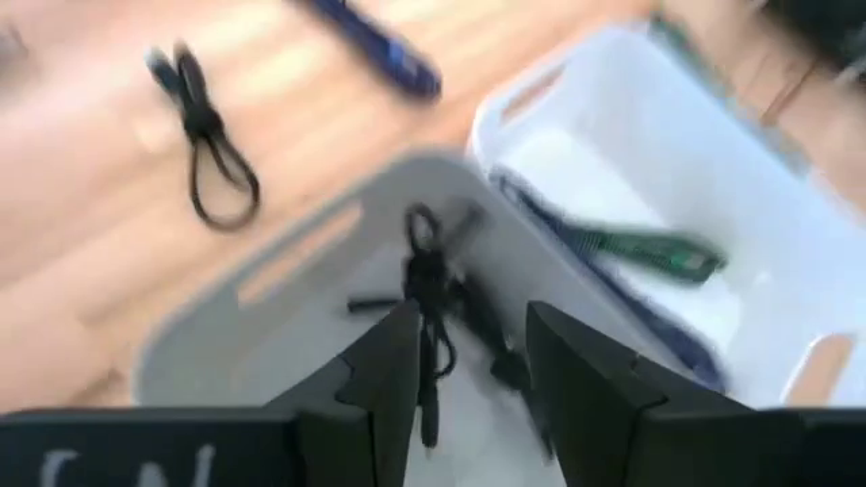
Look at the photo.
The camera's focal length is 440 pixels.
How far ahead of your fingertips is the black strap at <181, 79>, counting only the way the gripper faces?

~15.3 cm

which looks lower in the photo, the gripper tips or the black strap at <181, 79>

the gripper tips

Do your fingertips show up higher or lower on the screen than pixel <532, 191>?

lower

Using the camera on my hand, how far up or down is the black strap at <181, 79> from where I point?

6.1 cm up

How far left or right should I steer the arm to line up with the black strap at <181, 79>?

14.8 cm to the left

